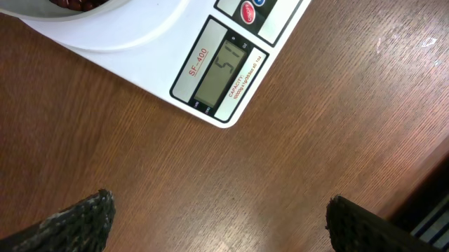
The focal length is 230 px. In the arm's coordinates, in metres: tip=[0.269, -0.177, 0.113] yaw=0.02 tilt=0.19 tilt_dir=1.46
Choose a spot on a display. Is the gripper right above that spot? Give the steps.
Display: at (226, 61)
Spot straight below the gripper: (220, 127)
Offset right in the picture ≈ 0.005 m
Offset up in the picture ≈ 0.060 m
Picture right, in the arm's axes = (cos(yaw), sin(yaw)) = (cos(0.02), sin(0.02)) = (1.000, 0.020)
Picture up, in the arm's axes = (-sin(yaw), cos(yaw)) = (-0.020, 1.000)
Move = offset right × picture right + offset up × picture up = 0.005 × (1.000, 0.020) + 0.060 × (-0.020, 1.000) = (0.004, 0.060) m
New position = tip + move = (0.269, -0.177) + (0.004, 0.060) = (0.273, -0.117) m
Distance to move = √(0.004² + 0.060²) = 0.060 m
Lined up (within 0.02 m)? 0.060 ≥ 0.02, so no
